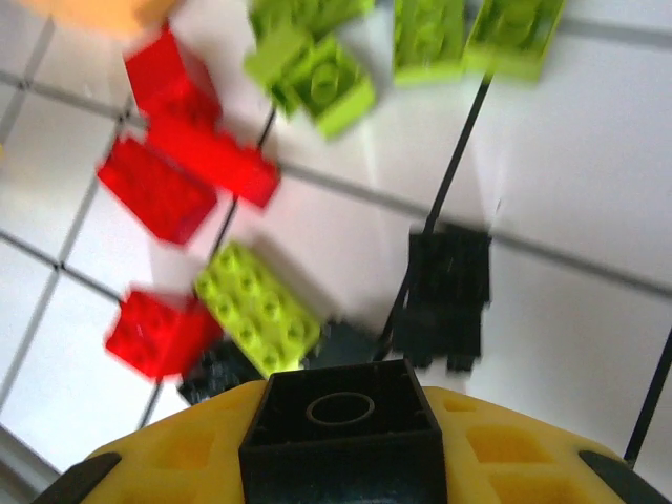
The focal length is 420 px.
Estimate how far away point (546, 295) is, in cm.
16.8
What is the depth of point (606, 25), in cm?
17.7
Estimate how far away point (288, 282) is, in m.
0.203
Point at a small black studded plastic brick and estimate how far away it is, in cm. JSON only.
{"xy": [341, 419], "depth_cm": 7.6}
